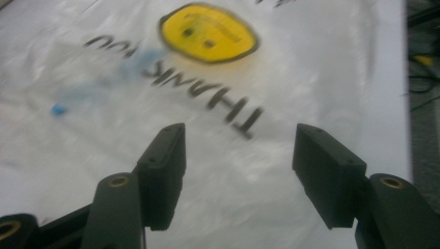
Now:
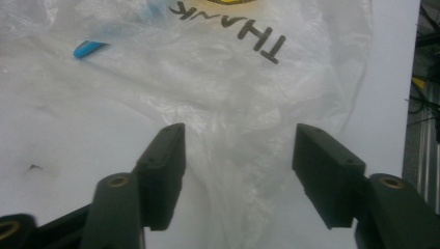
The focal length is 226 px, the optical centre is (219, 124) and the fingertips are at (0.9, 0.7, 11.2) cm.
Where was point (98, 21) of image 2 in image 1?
[71, 83]
